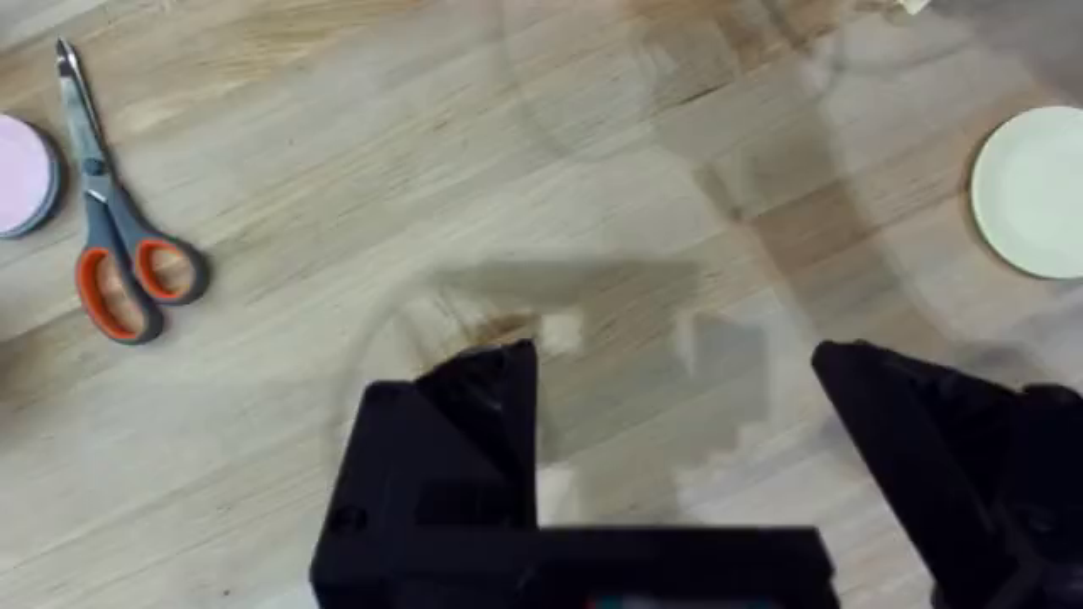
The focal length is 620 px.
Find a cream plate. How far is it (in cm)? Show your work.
Pixel: (1033, 192)
Endpoints: (1024, 112), (1024, 273)
Apparent span = 273 - 112 = 161 px
Real span ≈ 10.7 cm
Distance = focal length · real span / apparent span = 620 · 10.7 / 161 = 41.2 cm
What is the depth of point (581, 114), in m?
0.416
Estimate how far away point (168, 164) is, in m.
0.415
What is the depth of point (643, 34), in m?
0.418
